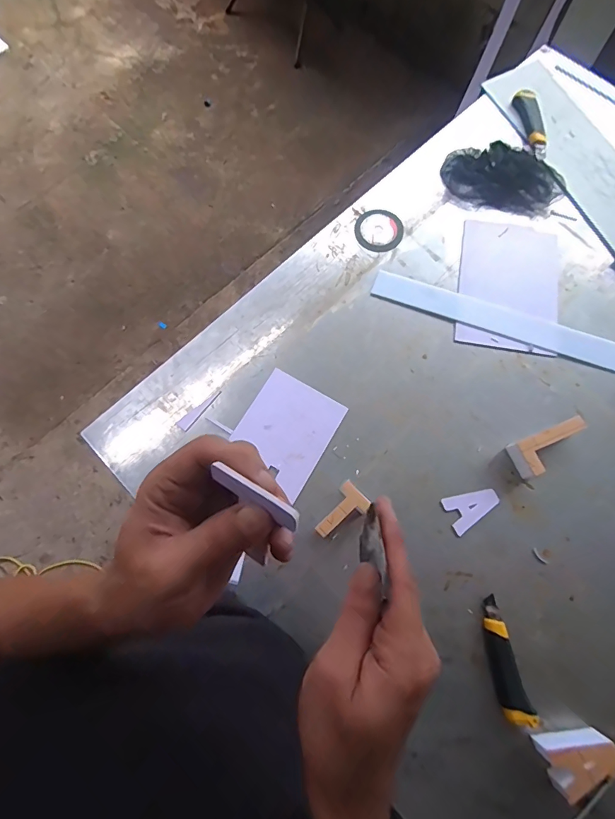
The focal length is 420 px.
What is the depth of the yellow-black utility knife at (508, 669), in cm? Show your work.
Opposite edges: (483, 600), (529, 728)
Real span across the line of sight ~ 18.8 cm
Span in the image = sqrt((529 - 483)**2 + (728 - 600)**2) = 136 px
Distance from the camera = focal length * real span / span in the image = 420 * 18.8 / 136 = 58.1 cm
